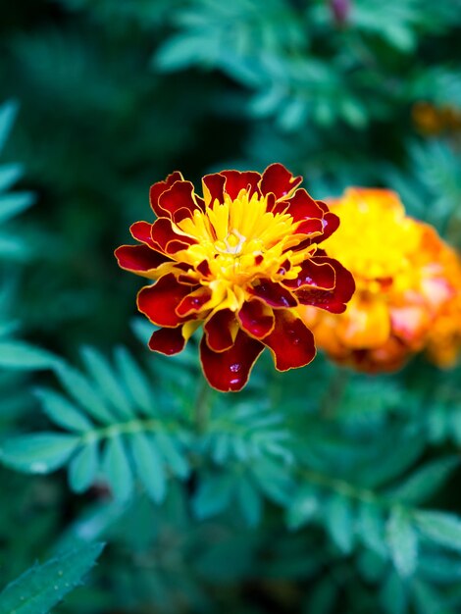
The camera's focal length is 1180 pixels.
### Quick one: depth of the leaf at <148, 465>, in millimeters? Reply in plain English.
Along the camera's viewing axis, the leaf at <148, 465> is 283 mm out.

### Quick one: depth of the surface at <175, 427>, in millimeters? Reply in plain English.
Along the camera's viewing axis, the surface at <175, 427> is 297 mm out.

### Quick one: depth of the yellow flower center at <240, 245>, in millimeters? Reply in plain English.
Along the camera's viewing axis, the yellow flower center at <240, 245> is 241 mm out.

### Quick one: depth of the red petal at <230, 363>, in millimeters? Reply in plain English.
Along the camera's viewing axis, the red petal at <230, 363> is 234 mm out.

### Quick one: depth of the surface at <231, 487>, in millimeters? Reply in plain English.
Along the camera's viewing axis, the surface at <231, 487> is 308 mm out.

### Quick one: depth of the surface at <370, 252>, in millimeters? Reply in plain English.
Along the camera's viewing axis, the surface at <370, 252> is 289 mm out.

